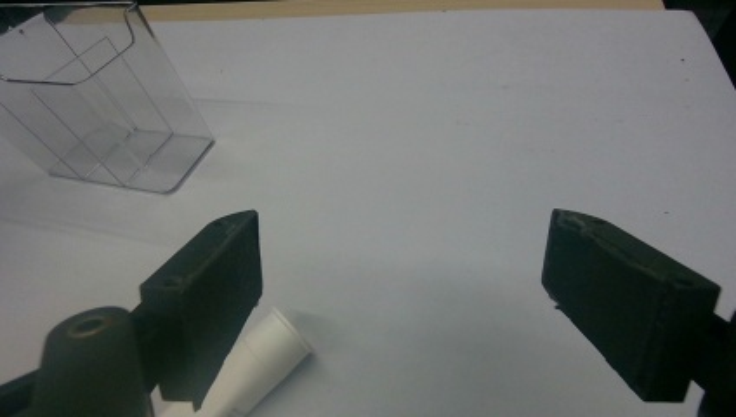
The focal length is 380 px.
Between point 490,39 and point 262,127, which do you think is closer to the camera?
point 262,127

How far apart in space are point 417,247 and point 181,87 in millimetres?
184

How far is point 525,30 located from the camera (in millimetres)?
314

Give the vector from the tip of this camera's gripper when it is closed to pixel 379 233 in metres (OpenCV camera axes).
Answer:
(-0.002, 0.005, 0.093)

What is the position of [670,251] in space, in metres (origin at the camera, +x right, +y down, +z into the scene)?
(0.142, 0.020, 0.174)

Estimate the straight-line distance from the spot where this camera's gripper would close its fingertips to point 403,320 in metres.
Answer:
0.07

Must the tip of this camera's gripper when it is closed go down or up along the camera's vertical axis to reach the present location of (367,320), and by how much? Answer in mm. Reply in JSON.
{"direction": "down", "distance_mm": 44}

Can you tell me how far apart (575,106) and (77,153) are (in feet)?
1.07

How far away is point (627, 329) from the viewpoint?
2.81 inches

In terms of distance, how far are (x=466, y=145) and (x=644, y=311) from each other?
0.18 meters

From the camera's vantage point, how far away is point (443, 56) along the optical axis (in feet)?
1.01

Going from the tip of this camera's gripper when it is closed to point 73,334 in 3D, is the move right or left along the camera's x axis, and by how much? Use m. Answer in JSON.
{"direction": "left", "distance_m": 0.052}

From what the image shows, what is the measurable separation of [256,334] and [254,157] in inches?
5.67

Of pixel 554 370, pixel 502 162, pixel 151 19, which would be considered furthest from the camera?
pixel 151 19

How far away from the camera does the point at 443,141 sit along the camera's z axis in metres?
0.24

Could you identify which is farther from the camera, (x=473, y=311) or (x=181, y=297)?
(x=473, y=311)

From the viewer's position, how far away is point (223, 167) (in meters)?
0.26

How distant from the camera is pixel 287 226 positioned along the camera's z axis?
0.716 ft

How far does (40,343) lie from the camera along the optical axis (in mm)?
193

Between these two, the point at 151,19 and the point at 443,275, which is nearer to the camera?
the point at 443,275

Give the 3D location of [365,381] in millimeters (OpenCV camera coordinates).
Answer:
(0, 73, 158)

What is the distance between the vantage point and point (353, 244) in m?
0.20

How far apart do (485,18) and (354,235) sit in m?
0.25

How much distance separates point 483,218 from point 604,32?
0.21m

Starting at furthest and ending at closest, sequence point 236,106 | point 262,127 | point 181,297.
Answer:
point 236,106 → point 262,127 → point 181,297

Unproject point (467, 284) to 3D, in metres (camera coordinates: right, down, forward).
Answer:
(0.048, 0.036, 0.179)

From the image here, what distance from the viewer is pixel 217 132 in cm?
28.8
